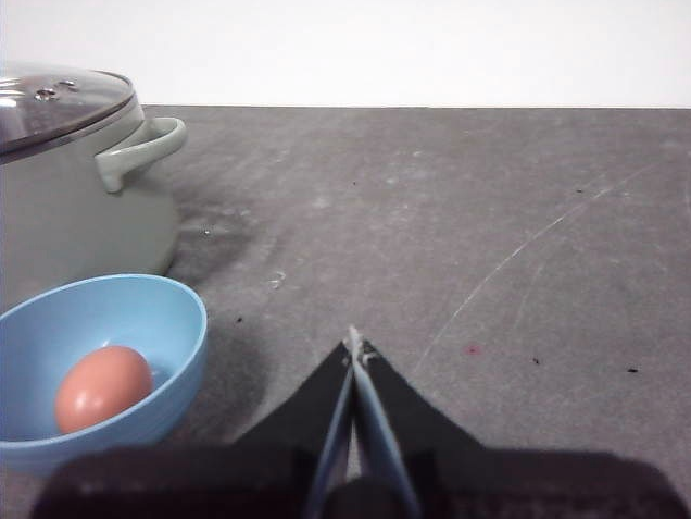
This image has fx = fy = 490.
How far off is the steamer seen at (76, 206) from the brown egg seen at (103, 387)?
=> Around 0.108 metres.
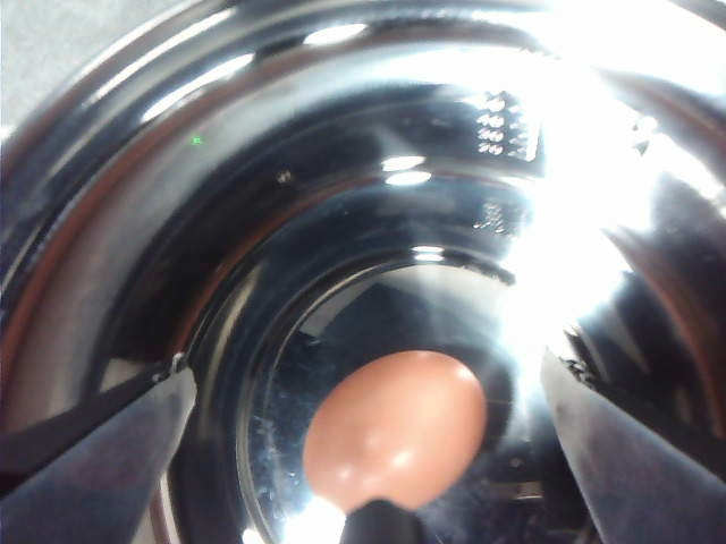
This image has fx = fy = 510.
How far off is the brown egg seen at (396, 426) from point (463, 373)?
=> Around 0.024 metres.
